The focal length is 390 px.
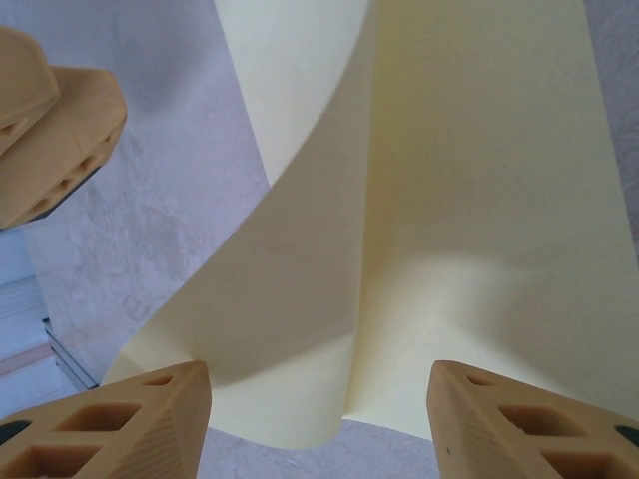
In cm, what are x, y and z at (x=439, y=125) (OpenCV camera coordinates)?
(3.0, -2.7, 9.5)

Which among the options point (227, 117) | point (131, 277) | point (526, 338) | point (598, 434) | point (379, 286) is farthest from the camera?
point (131, 277)

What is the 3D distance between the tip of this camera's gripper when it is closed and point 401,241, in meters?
0.044

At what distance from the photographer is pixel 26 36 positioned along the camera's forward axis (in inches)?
3.41

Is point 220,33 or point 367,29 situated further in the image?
point 220,33

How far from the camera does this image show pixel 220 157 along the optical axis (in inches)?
6.34

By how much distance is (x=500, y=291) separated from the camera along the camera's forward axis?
96mm

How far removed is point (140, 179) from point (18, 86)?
0.455 ft

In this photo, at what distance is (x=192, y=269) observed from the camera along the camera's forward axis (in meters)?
0.206

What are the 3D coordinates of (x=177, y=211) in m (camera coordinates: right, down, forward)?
(-0.071, -0.013, 0.200)

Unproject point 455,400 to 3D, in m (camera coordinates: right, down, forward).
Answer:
(0.028, 0.032, 0.078)

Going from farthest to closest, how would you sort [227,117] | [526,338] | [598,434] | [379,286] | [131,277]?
[131,277]
[227,117]
[379,286]
[526,338]
[598,434]

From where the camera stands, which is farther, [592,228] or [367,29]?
[367,29]

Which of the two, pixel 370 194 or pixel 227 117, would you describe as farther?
pixel 227 117

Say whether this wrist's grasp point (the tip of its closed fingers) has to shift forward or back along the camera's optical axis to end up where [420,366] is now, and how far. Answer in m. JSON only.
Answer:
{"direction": "forward", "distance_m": 0.026}

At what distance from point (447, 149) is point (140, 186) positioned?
183 mm

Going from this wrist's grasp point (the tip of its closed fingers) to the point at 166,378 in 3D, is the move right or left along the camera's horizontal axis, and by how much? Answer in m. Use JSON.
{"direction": "left", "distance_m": 0.032}

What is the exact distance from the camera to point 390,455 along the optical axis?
0.140m

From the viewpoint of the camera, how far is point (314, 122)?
0.399ft

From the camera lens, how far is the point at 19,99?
0.085m

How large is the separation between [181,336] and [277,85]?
0.083 m

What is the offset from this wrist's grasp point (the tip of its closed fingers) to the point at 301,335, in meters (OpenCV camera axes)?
(-0.005, -0.005, 0.022)

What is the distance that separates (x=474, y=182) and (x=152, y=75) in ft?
0.512

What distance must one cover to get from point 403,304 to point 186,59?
0.422 ft

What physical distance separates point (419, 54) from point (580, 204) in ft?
0.162

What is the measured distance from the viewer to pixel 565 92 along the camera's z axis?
7.6 centimetres

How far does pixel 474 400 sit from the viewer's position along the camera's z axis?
0.233 ft
